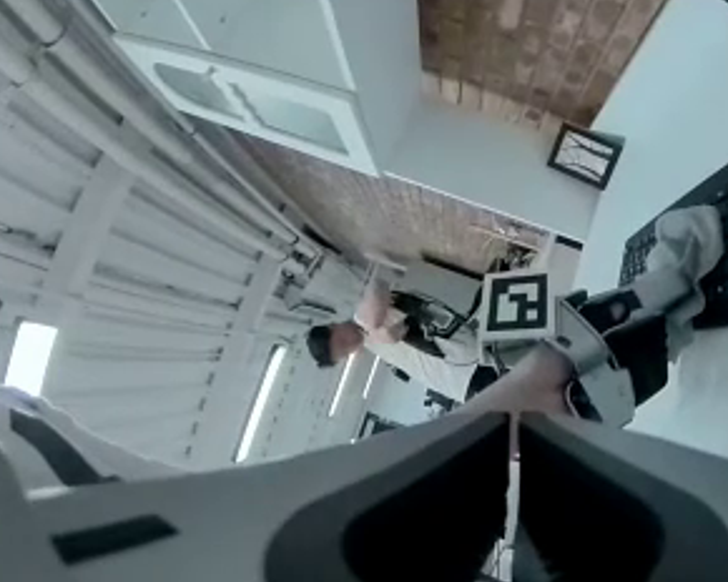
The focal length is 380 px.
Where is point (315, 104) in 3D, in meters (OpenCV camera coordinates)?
(-0.103, -0.323, 0.658)

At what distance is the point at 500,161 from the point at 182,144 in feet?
5.45

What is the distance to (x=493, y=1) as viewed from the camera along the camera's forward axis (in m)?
0.58

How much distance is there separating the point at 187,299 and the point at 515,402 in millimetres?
3063

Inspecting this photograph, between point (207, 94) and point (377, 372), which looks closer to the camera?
point (207, 94)

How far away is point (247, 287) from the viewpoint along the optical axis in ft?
12.12

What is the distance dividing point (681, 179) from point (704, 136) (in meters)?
0.06

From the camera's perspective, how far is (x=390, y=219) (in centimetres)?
242.1

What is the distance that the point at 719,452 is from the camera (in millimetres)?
196

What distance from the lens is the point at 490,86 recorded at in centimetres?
83.0

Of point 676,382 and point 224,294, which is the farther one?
point 224,294

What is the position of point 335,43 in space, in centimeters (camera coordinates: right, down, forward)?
(-6.3, -34.2, 49.7)

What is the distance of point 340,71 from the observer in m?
0.61

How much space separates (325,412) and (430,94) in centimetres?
454.9

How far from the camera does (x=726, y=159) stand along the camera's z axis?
0.25 meters

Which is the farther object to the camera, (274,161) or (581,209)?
(274,161)

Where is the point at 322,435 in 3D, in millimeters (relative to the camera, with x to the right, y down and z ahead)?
(-579, 1809, 5011)

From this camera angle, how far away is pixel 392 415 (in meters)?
4.62

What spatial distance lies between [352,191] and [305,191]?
1.887 ft

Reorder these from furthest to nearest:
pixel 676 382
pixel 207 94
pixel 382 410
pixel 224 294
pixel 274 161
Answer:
pixel 382 410, pixel 224 294, pixel 274 161, pixel 207 94, pixel 676 382

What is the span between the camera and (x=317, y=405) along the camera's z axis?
5043 mm

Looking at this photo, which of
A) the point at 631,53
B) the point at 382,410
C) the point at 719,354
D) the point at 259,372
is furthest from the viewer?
the point at 382,410

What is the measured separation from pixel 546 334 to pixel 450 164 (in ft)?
2.20
